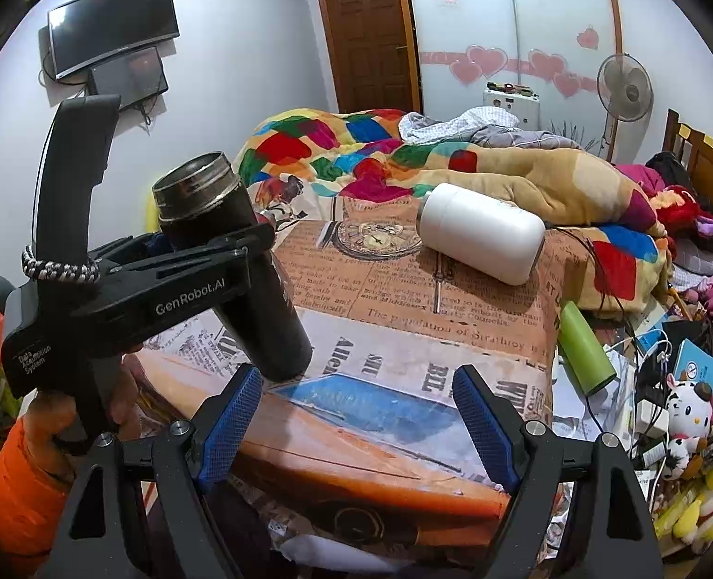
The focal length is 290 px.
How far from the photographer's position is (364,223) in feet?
1.379

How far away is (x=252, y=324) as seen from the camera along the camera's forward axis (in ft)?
0.684

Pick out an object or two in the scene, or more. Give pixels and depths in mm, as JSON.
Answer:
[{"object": "white cup", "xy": [480, 238], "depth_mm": 274}, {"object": "green bottle", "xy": [585, 346], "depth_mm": 345}, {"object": "newspaper-covered table", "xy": [410, 341], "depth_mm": 277}]

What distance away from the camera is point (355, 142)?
0.925 metres

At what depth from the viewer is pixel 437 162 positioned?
0.713 metres

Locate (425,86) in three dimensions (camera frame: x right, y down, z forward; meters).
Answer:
(0.498, -1.469, 1.658)

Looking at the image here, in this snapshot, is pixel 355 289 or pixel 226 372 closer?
pixel 226 372

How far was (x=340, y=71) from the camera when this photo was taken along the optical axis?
88.12 inches

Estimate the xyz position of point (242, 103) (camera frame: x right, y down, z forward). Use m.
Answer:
(-0.756, -1.247, 1.526)

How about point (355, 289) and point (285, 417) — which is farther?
point (355, 289)

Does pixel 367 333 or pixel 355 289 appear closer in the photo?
pixel 367 333

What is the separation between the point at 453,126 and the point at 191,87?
140.3 cm

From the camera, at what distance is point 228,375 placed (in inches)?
11.11

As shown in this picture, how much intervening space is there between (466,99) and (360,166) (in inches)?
60.19

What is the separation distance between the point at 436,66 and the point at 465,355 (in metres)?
2.113

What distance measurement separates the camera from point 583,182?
1.462ft

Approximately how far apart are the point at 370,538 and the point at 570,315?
17.53 inches

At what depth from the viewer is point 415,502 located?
0.178 m
